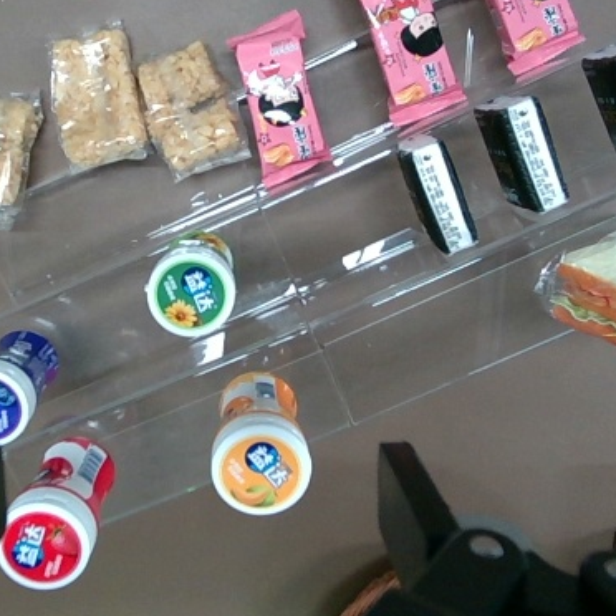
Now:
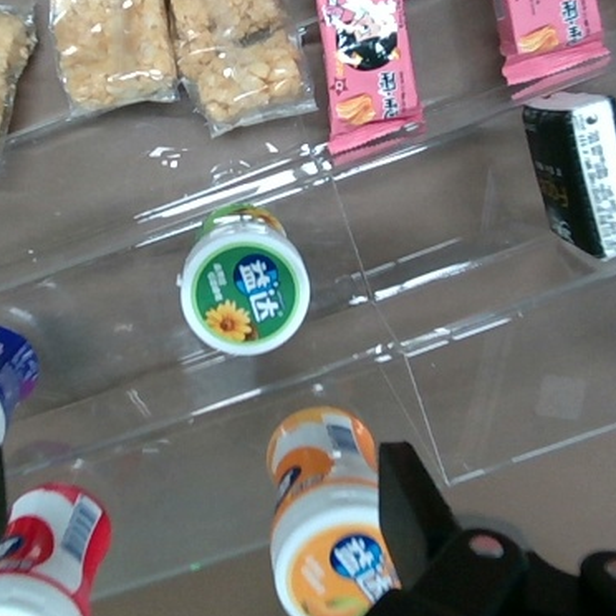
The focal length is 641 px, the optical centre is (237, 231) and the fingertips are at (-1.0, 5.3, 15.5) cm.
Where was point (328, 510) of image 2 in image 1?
[241, 429]
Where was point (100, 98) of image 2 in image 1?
[91, 159]
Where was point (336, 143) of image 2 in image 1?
[268, 180]
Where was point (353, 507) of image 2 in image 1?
[258, 426]
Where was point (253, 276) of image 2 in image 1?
[194, 282]
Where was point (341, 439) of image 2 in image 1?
[264, 390]
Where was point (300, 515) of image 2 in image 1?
[225, 434]
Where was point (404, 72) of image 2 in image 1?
[312, 124]
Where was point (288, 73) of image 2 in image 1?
[227, 132]
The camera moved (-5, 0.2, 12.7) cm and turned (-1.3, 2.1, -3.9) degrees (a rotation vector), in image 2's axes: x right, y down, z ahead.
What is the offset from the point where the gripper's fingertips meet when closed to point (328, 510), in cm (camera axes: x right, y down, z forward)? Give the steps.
Same point in image 1: (241, 429)
Lens distortion: small
Corrected for the turn = (241, 429) rotated by (1.3, -2.1, 3.9) degrees = (205, 412)
Parallax in x = 205 − 328 = -123 px
Pixels from centre = 205 − 237 = -32 px
Depth = (focal length × move right − pixels from centre × move ahead) ÷ parallax = (641 × (-5) − (-32) × 12.7) ÷ (-123) = (-3205 − (-406.4)) ÷ (-123) = -2798.6 ÷ (-123) = 22.8 cm
Right of the camera = (x − centre x) × depth ÷ focal length = (328 − 237) × 22.8 ÷ 641 = 3.2 cm
Down from the camera = (y − centre y) × depth ÷ focal length = (510 − 231) × 22.8 ÷ 641 = 9.9 cm
From the fingertips = (right, down, depth) − fingertips = (3.2, 9.9, 22.8) − (-1.0, 5.3, 15.5) = (4.2, 4.6, 7.3) cm
Between the fingers? no
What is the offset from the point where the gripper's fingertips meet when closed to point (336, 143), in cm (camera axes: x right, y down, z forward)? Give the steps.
Same point in image 1: (268, 180)
Lens distortion: small
Corrected for the turn = (268, 180) rotated by (1.3, -2.1, 3.9) degrees = (248, 167)
Parallax in x = 248 − 336 = -88 px
Pixels from centre = 248 − 237 = 11 px
Depth = (focal length × move right − pixels from centre × move ahead) ÷ parallax = (641 × (-5) − 11 × 12.7) ÷ (-88) = (-3205 − 139.7) ÷ (-88) = -3344.7 ÷ (-88) = 38.0 cm
Right of the camera = (x − centre x) × depth ÷ focal length = (336 − 237) × 38.0 ÷ 641 = 5.9 cm
Down from the camera = (y − centre y) × depth ÷ focal length = (143 − 231) × 38.0 ÷ 641 = -5.2 cm
From the fingertips = (right, down, depth) − fingertips = (5.9, -5.2, 38.0) − (-1.0, 5.3, 15.5) = (6.9, -10.5, 22.5) cm
Between the fingers? no
